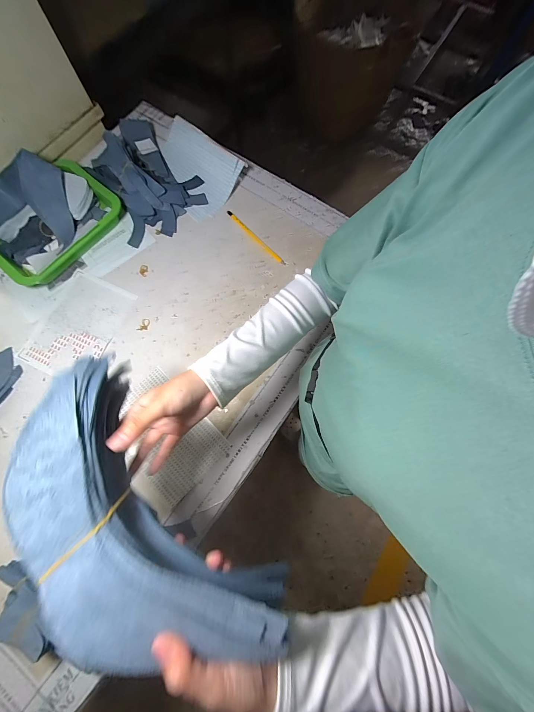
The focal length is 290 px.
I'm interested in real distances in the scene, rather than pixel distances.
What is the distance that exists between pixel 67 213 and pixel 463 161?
2.253 ft

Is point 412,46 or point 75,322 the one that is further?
point 412,46

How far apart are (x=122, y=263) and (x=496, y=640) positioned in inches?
27.65

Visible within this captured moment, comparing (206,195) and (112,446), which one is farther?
(206,195)

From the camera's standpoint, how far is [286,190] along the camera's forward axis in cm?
63.2

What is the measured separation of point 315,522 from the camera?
1249 millimetres

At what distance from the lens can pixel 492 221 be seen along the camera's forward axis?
0.166 m

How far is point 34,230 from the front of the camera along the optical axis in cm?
57.6

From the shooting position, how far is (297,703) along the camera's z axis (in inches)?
8.34

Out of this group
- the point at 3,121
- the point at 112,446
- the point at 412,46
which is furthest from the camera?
the point at 412,46

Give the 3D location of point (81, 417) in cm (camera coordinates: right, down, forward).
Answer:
(-16.9, 5.6, 26.0)

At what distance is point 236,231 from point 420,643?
67.4 centimetres

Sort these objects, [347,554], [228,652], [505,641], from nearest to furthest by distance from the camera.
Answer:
[505,641] < [228,652] < [347,554]

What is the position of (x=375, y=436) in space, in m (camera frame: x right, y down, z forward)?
(0.083, 0.062, 0.218)

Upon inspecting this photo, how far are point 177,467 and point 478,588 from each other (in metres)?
0.425

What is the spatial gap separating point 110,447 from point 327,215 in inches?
23.50

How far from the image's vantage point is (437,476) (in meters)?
0.179

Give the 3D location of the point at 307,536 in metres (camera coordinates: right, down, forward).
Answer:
(0.176, 0.781, 1.236)

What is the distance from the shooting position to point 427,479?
184 millimetres

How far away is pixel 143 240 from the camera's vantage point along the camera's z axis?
0.609 m

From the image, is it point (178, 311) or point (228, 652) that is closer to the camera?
point (228, 652)

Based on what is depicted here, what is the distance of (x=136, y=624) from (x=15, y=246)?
0.692 m

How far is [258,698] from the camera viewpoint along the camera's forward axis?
0.202 m
